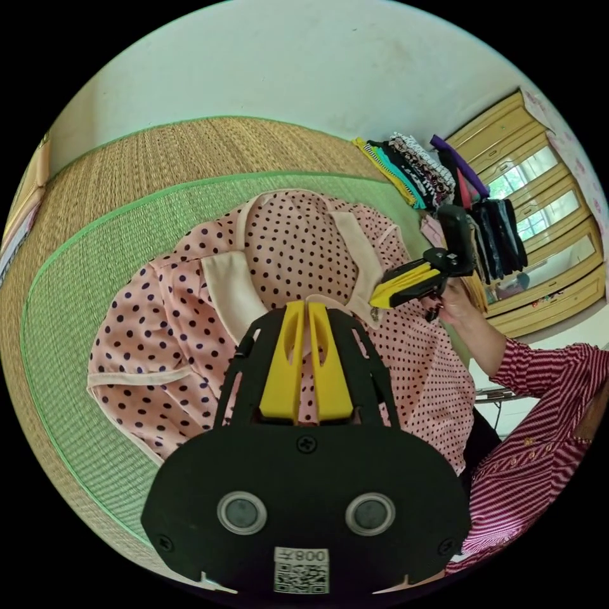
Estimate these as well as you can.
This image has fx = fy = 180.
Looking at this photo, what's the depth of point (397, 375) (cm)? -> Depth: 26 cm.
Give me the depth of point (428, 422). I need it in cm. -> That's 26 cm.
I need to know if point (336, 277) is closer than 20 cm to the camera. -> No
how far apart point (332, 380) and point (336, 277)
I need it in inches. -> Roughly 8 in in a straight line.
